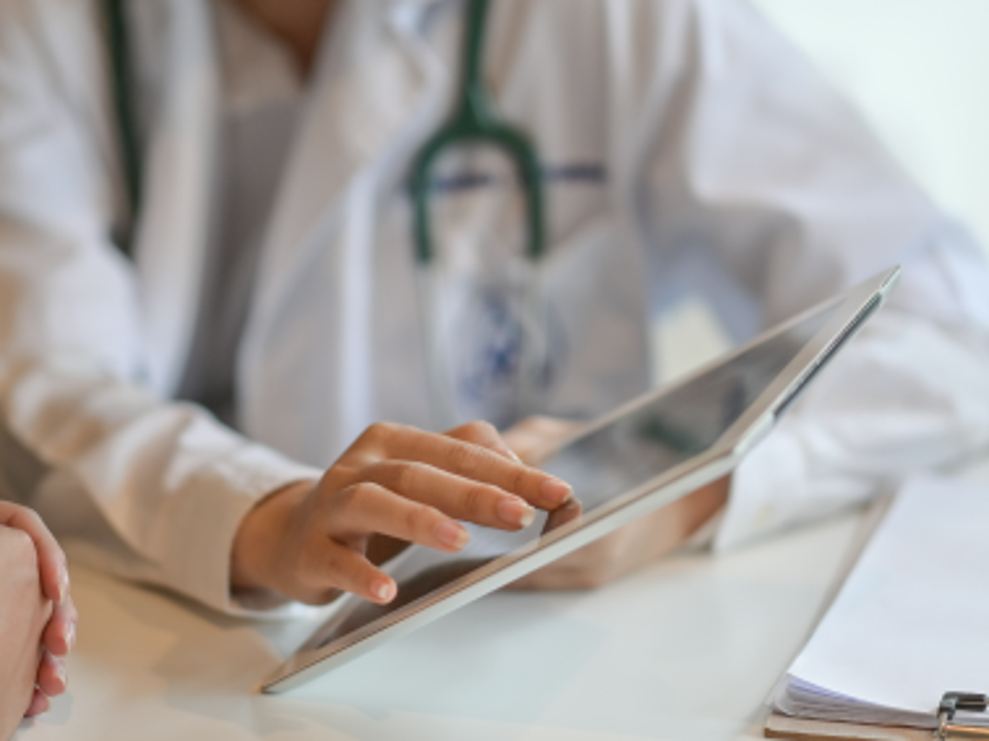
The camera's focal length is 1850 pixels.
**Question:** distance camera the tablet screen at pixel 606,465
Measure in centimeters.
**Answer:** about 68.1 cm

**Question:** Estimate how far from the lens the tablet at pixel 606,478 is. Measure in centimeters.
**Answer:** about 65.8 cm

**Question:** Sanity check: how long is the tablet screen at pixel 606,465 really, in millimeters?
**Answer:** about 224 mm

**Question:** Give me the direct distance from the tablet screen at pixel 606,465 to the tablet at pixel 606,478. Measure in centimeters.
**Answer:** about 2.3 cm

